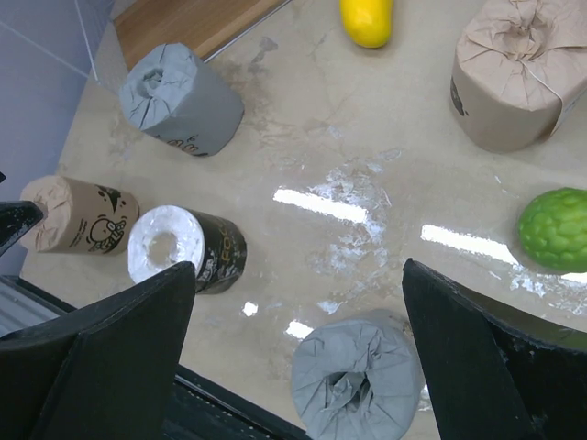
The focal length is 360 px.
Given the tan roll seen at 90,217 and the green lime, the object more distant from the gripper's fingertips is the tan roll.
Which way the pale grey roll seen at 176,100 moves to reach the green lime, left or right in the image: right.
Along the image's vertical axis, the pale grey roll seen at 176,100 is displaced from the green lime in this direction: up.
